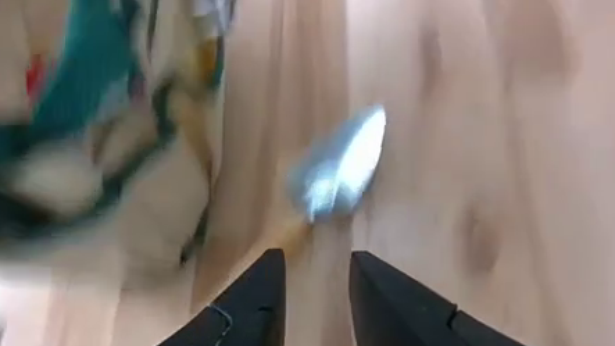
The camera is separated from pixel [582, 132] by 26.2 cm.
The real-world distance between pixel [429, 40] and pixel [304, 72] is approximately 8.3 cm.
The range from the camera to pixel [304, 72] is 30.2 cm.
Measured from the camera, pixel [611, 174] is 25.0 cm away.
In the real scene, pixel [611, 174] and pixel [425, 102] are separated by 10.6 cm, point to point.
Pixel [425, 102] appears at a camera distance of 28.2 cm.
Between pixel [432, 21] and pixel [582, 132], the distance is 11.5 cm.
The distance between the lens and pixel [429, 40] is 30.2 cm.
